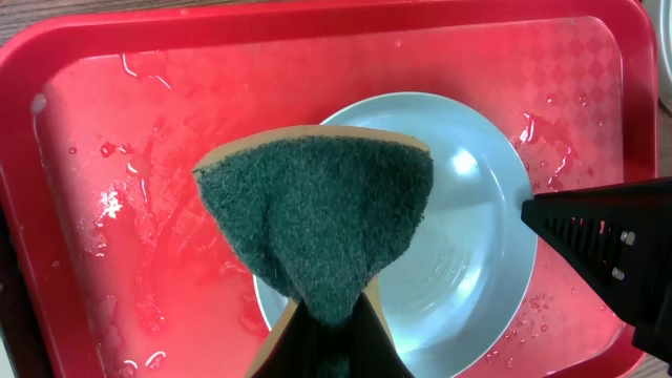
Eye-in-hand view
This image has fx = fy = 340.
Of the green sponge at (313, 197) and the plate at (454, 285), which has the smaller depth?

the green sponge

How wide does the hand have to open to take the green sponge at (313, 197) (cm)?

4.2 cm

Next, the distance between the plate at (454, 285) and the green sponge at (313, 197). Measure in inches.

7.6 in

